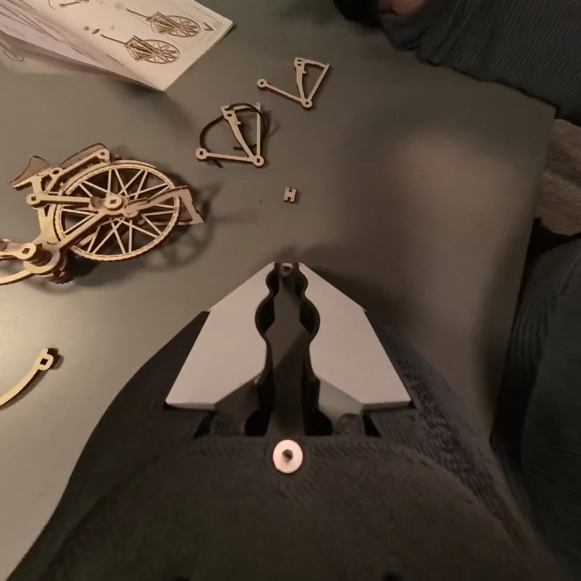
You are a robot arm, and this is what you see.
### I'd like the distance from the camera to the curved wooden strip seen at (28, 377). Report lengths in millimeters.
Its depth is about 125 mm.

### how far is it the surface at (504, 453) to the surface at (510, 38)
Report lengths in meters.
Estimated: 0.299 m.

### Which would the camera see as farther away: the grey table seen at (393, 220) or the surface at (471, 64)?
The surface at (471, 64) is further.

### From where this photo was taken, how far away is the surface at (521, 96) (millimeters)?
217 mm or so.

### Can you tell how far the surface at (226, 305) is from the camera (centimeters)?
Roughly 9.9 cm from the viewpoint.

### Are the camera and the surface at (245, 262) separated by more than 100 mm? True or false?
True.

